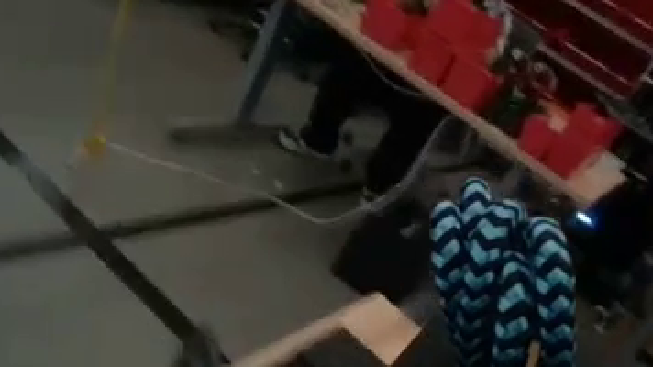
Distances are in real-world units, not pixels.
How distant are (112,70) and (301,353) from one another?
280.0 cm

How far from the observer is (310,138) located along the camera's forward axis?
3225mm

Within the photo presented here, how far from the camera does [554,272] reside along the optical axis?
66mm

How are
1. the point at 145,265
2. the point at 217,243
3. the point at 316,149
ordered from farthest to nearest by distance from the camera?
the point at 316,149, the point at 217,243, the point at 145,265

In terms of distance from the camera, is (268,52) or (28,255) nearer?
(28,255)

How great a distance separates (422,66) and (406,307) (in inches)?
34.44

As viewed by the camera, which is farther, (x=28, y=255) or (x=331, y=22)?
(x=331, y=22)

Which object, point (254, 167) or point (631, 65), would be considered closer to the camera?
point (254, 167)

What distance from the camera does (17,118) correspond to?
229.6 centimetres

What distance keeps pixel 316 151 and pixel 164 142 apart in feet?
2.85

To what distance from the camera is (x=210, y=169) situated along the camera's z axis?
2.60m

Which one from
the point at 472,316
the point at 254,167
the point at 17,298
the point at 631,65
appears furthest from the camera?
the point at 631,65

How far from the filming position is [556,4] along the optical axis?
398.5 cm

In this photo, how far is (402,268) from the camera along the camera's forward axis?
219.8cm

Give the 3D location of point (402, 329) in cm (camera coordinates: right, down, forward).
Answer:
(7.2, 13.9, 55.4)

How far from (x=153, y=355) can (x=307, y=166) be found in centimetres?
158.7

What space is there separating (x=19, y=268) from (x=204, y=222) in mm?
671

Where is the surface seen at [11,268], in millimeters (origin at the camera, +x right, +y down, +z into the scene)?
(-795, 226, 1670)

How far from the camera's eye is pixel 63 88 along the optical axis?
8.646 ft

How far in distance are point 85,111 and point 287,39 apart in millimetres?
886

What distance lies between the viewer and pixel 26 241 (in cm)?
178.2

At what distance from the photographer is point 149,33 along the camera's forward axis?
3.61 m

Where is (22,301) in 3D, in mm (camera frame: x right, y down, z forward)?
(-734, 297, 1584)
